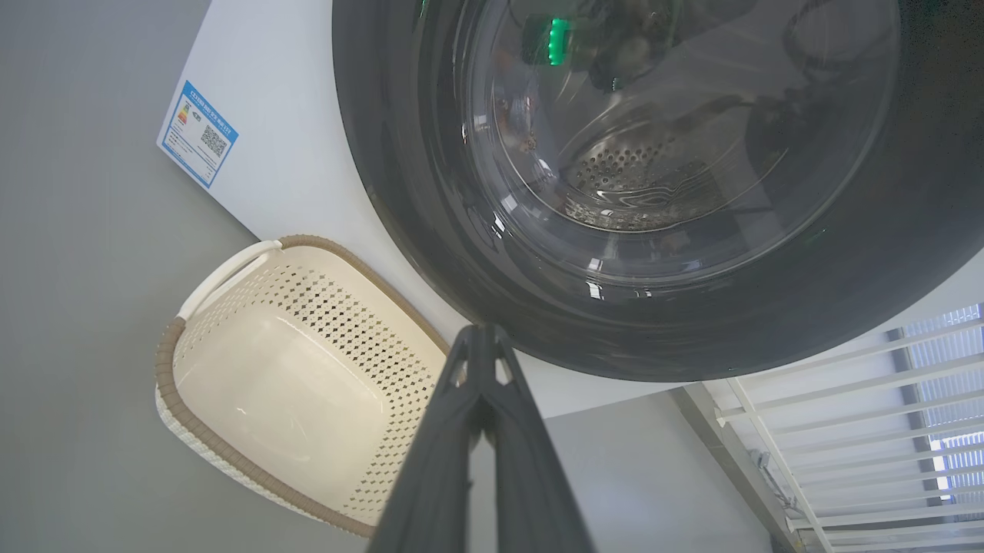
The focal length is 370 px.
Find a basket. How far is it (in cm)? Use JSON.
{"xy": [302, 354], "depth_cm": 47.1}
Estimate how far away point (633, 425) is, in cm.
108.4
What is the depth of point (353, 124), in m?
0.30
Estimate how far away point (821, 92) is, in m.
0.24
